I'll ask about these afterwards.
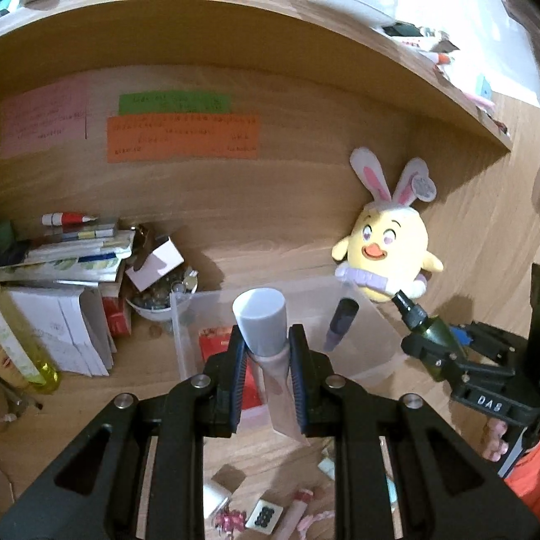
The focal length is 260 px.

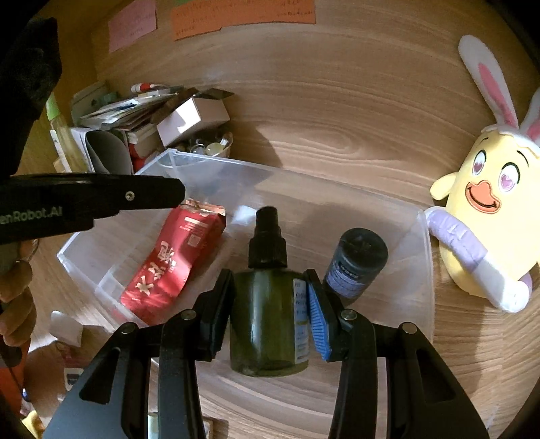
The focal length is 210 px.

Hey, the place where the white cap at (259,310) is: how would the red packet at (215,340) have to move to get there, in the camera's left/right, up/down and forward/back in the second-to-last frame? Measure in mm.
62 millimetres to the right, then 71 millimetres up, then 199 millimetres back
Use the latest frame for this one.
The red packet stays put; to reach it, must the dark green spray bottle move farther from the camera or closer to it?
farther
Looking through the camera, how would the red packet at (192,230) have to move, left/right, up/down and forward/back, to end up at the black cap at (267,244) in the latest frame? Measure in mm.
70 millimetres to the right, then 5 millimetres down, then 75 millimetres back
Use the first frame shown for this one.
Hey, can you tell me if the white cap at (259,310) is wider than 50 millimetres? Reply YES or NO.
NO
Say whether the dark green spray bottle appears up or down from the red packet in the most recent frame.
down
